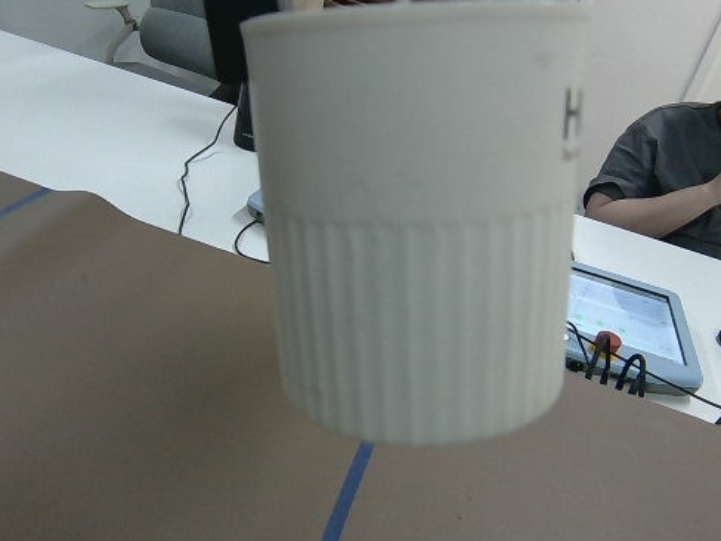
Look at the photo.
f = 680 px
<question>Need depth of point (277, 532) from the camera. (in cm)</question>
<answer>It's 40.8 cm away.</answer>
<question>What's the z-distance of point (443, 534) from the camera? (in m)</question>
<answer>That's 0.434 m.</answer>
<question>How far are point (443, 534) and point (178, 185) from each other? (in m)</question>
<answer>Approximately 0.713 m.</answer>
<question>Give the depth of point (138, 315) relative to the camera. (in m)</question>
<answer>0.554 m, roughly.</answer>
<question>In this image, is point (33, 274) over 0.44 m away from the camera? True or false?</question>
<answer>true</answer>
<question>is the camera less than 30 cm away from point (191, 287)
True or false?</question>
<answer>false</answer>
